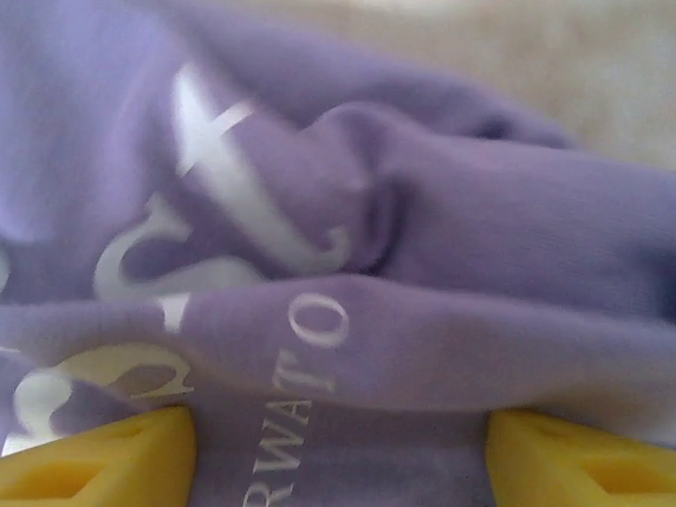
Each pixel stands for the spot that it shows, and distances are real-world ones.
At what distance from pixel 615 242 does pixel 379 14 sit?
0.07 m

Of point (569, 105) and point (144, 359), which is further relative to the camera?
point (569, 105)

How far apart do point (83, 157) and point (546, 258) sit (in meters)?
0.09

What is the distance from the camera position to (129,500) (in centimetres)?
6.7

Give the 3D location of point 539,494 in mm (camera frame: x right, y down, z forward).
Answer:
(31, 38, 72)

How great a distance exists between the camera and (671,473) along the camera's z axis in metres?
0.07

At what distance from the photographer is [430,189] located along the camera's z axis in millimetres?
81

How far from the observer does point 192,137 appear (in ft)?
0.29

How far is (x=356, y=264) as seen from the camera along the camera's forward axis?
0.285 feet

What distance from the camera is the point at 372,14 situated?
0.10 m

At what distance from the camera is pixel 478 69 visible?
0.339 ft

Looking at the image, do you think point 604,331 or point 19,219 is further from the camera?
point 19,219

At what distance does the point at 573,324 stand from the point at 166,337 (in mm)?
65

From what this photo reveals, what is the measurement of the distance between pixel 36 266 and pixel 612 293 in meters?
0.11

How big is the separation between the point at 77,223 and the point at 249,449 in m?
0.06

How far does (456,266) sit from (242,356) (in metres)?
0.04

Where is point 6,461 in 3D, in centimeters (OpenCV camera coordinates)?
(-4.9, 3.1, 6.9)

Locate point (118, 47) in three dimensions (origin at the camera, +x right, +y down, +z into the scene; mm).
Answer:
(-46, -43, 96)

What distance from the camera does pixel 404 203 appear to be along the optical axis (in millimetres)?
83

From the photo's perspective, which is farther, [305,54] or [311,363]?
[305,54]

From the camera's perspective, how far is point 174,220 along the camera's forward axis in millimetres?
90
